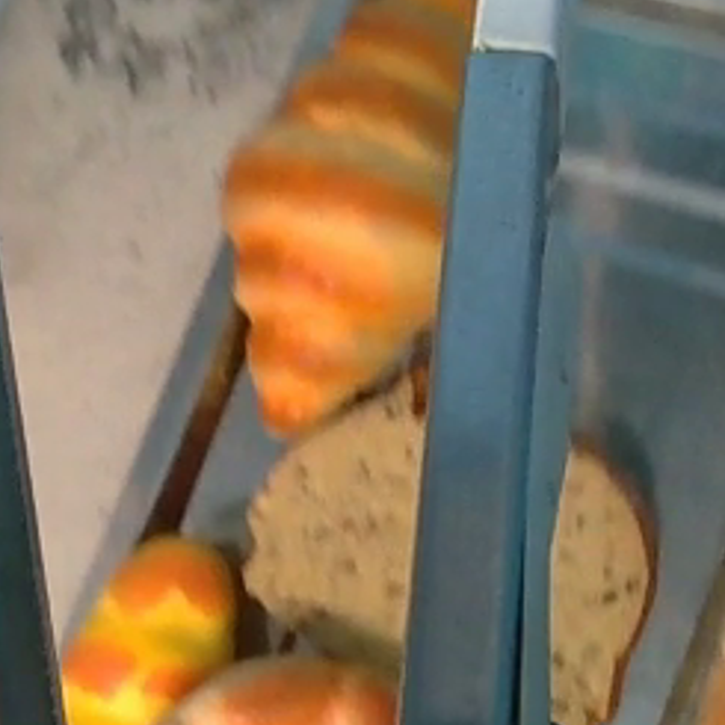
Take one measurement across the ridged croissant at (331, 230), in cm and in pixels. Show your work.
True size ≈ 12.8 cm
Edges: (306, 427), (362, 1)
Apparent size = sqrt((362 - 306)^2 + (427 - 1)^2) = 430 px
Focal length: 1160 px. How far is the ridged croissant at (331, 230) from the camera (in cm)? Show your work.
Distance from the camera = focal length * true size / apparent size = 1160 * 12.8 / 430 = 34.5 cm
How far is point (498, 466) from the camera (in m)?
0.080
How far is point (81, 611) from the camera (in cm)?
37.8
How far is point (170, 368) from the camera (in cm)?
38.5
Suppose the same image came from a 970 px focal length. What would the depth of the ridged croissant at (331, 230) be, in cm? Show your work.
Distance from the camera = focal length * true size / apparent size = 970 * 12.8 / 430 = 28.9 cm
